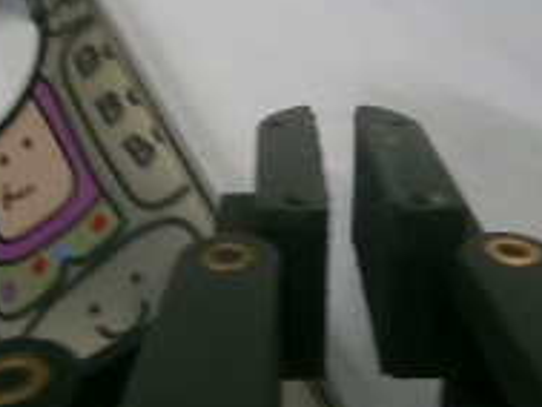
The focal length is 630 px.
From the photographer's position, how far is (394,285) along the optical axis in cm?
7.9

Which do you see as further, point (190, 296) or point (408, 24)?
point (408, 24)

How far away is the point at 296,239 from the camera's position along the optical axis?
0.08m

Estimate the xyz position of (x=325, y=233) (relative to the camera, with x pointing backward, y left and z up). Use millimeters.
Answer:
(-79, -7, -4)

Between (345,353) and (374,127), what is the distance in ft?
0.14

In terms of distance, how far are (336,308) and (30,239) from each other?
68 millimetres

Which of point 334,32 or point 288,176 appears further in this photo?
point 334,32

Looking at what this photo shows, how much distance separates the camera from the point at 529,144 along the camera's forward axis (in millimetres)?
116

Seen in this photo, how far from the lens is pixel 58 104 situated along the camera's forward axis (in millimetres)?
143

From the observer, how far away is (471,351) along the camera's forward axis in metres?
0.07

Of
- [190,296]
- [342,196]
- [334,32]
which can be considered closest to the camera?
[190,296]

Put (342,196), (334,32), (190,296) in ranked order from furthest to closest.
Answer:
(334,32) → (342,196) → (190,296)

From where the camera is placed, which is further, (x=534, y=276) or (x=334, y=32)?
(x=334, y=32)

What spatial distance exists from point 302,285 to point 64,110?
0.281ft

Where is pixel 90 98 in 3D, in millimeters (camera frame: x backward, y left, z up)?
(-140, 40, 24)

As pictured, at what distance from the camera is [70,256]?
130mm

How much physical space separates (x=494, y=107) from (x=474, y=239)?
0.05 metres

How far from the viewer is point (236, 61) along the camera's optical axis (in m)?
0.14

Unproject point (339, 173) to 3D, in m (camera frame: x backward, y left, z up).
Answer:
(-0.119, -0.013, 0.006)

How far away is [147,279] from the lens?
0.394 ft

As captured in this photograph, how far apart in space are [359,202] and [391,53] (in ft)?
0.16

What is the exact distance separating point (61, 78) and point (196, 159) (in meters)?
0.04

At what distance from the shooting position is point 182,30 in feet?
0.50
